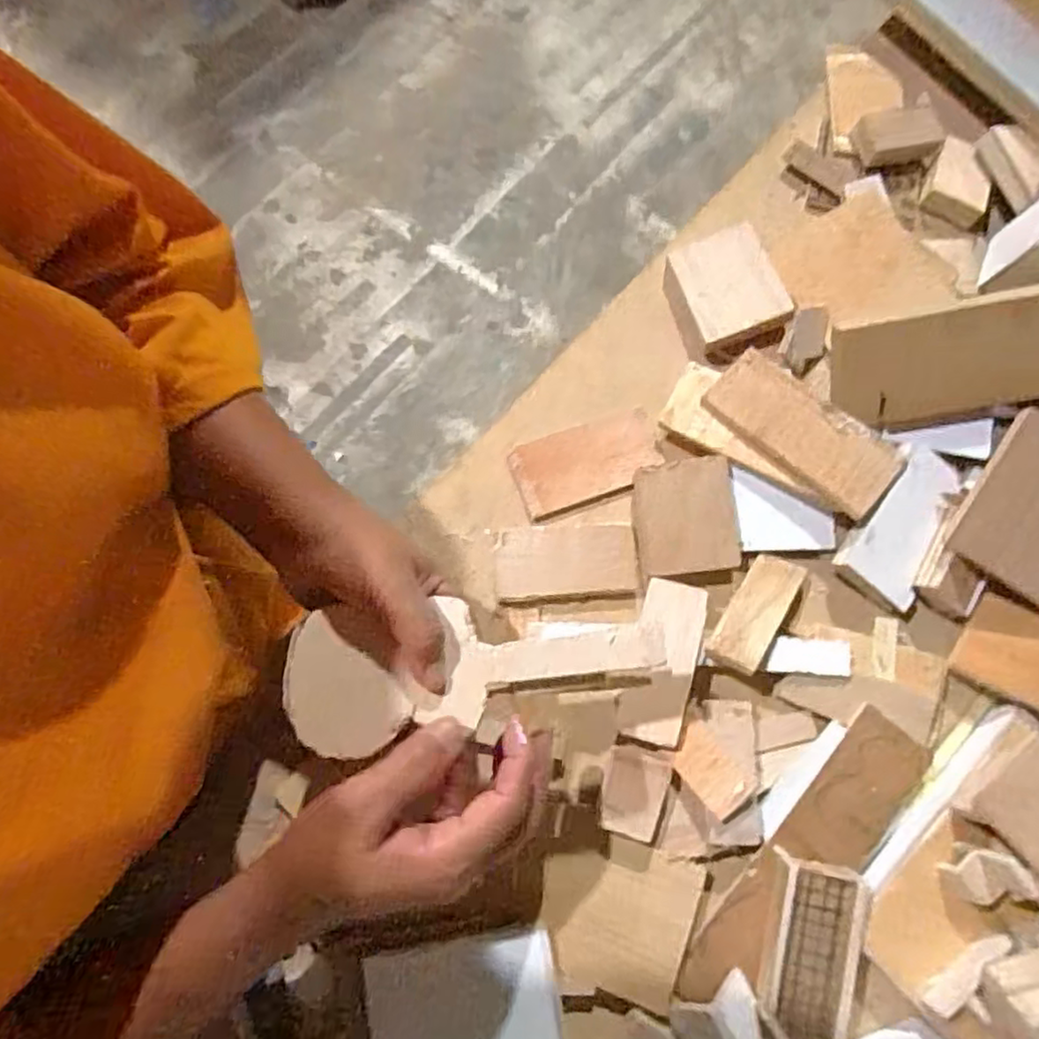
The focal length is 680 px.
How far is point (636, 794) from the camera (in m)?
0.394
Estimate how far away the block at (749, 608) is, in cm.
43.3
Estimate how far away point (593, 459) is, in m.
0.463
